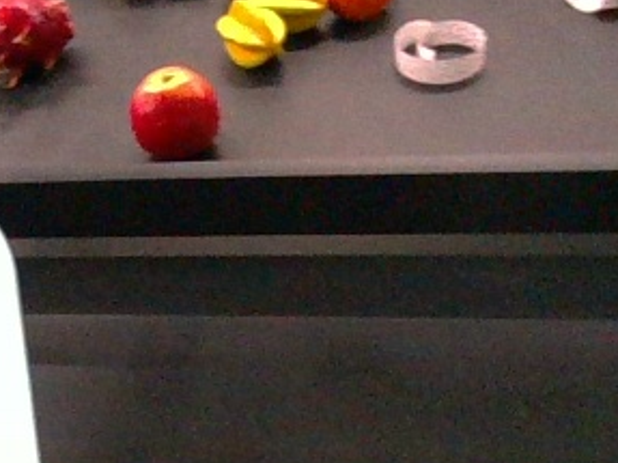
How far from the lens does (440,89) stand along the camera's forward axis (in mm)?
957

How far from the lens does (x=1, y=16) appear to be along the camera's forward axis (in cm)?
103.7

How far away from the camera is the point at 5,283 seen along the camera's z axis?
270mm

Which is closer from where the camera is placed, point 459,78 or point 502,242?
point 502,242

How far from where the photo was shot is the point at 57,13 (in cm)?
107.5

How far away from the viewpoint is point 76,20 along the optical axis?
1172mm

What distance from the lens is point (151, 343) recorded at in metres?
0.691

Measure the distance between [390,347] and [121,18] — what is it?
0.695 meters

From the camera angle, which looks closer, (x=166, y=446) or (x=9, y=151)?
(x=166, y=446)

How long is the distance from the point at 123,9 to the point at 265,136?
384 millimetres

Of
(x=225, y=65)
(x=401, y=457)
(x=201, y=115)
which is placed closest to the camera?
(x=401, y=457)

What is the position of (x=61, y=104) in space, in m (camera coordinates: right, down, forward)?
(-0.294, -0.150, 1.014)

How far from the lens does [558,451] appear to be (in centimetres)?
59.0

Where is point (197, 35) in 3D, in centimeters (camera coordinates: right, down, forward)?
(-14.3, -24.5, 110.5)

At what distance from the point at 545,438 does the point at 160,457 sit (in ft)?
0.891

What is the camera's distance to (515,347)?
2.165 ft

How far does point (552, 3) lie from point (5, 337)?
943 mm

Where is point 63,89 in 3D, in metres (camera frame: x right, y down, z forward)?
(-0.298, -0.172, 1.039)

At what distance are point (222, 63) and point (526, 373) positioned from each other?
22.46 inches

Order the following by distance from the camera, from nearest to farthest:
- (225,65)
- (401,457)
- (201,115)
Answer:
(401,457) < (201,115) < (225,65)

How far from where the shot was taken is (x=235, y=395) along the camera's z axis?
2.117 ft

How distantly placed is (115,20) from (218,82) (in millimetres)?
236

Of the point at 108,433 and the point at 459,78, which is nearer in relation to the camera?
the point at 108,433
